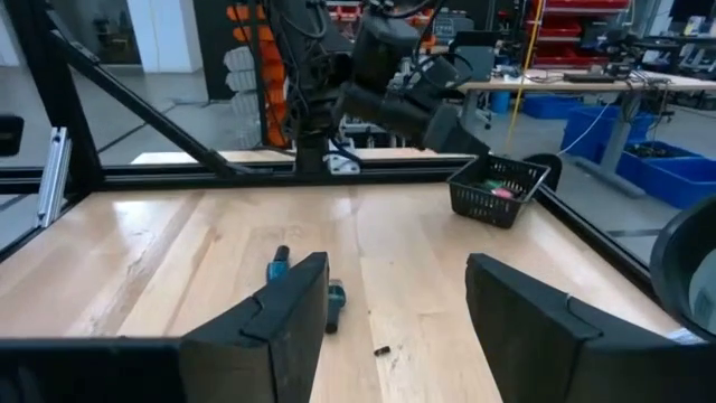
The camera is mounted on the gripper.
Report the depth value at the point at [401, 381].
Answer: ~11.5 inches
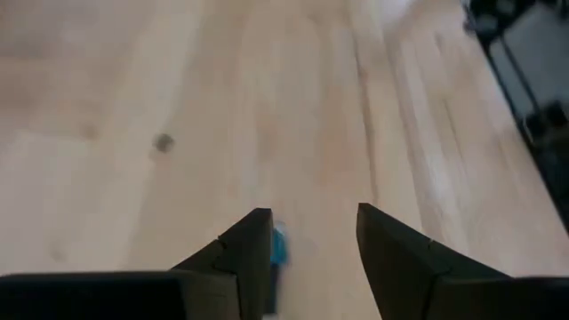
Report the depth value at the point at [305, 190].
Answer: ~9.7 inches
